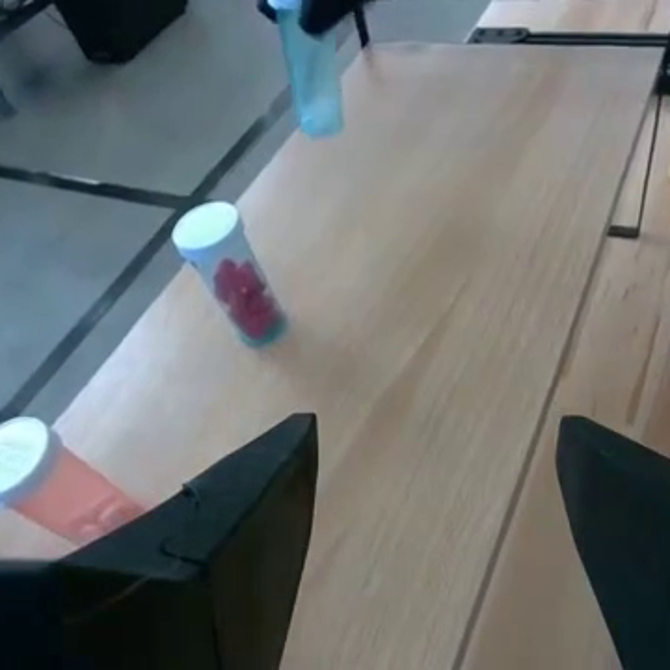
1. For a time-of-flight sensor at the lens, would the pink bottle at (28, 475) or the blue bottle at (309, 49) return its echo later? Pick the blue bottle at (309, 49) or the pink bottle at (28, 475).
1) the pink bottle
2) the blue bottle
2
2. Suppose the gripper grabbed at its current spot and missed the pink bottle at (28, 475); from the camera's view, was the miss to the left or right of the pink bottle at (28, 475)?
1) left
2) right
2
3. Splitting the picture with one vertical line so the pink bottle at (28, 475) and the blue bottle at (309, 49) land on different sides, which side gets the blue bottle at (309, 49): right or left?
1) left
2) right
2
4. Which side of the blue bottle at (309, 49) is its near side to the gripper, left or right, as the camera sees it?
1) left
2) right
2
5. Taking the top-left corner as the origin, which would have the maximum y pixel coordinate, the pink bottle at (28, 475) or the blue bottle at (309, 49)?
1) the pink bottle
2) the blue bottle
1
